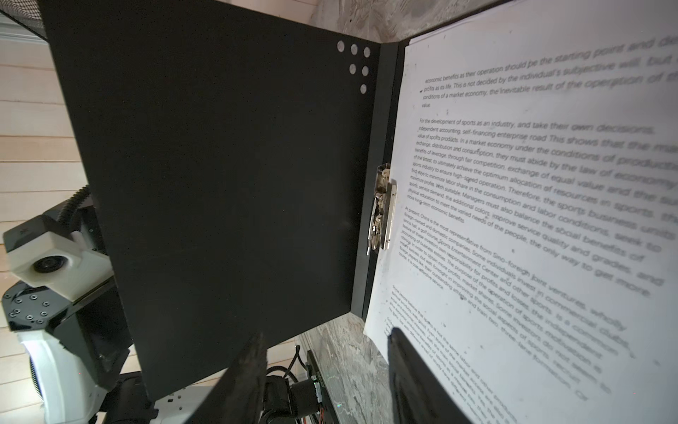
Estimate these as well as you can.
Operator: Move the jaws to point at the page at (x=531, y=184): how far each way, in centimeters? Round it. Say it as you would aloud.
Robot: Eleven centimetres to the right and four centimetres up
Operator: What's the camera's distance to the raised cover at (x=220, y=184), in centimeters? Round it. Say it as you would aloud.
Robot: Nineteen centimetres
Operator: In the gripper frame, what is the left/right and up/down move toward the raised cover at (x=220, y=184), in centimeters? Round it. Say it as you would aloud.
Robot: Eight centimetres to the left and two centimetres up
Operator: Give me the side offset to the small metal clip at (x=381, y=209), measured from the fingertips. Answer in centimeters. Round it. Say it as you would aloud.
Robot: Seven centimetres to the right
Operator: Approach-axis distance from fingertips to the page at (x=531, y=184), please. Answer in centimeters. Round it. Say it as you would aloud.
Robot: Five centimetres
